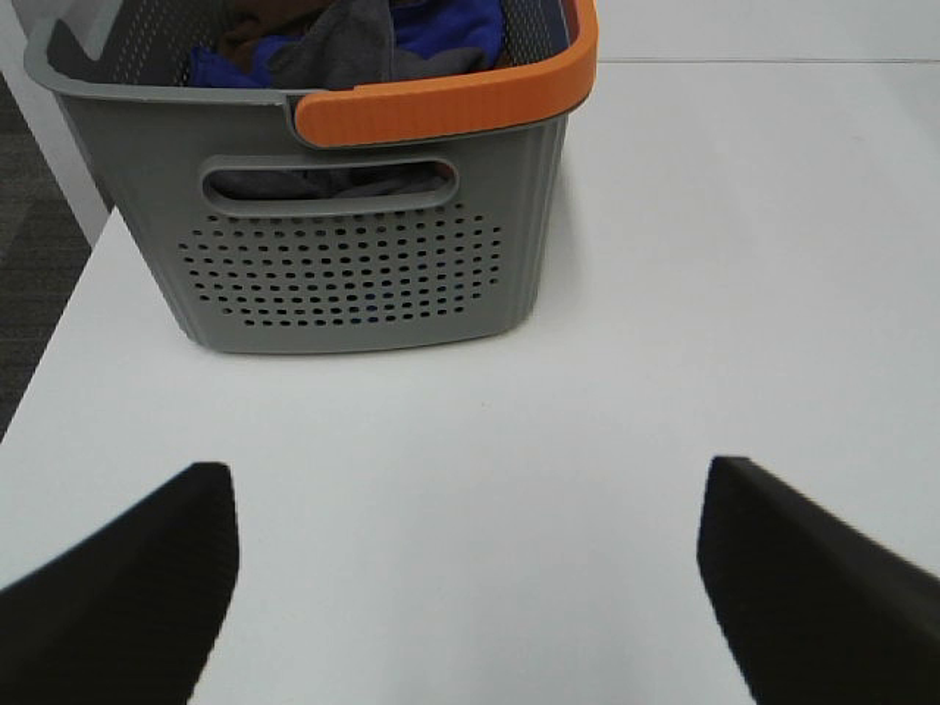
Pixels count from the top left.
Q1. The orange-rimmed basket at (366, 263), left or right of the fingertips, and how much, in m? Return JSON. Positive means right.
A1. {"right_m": -0.051}

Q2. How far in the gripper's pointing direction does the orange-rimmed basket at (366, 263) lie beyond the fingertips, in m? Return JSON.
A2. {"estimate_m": 0.277}

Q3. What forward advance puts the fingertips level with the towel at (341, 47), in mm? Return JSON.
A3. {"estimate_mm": 380}

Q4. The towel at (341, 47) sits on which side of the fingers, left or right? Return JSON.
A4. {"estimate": "left"}

